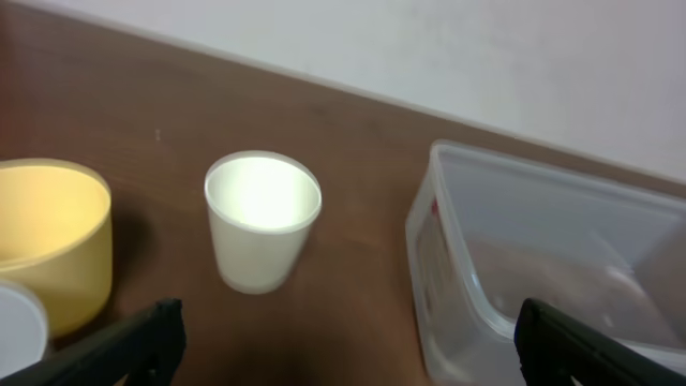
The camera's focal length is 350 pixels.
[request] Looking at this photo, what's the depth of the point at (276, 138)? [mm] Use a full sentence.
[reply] The point at (276, 138) appears at a camera distance of 430 mm.
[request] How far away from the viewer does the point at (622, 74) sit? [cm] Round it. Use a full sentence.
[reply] The point at (622, 74) lies at roughly 53 cm from the camera.
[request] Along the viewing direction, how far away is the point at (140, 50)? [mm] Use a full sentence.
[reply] The camera is separated from the point at (140, 50) by 511 mm.
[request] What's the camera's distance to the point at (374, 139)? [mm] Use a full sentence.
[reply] The distance from the camera to the point at (374, 139) is 489 mm.
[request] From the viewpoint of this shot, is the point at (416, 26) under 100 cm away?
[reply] Yes.
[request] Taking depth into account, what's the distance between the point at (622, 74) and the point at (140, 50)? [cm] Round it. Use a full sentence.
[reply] The direct distance between the point at (622, 74) and the point at (140, 50) works out to 73 cm.
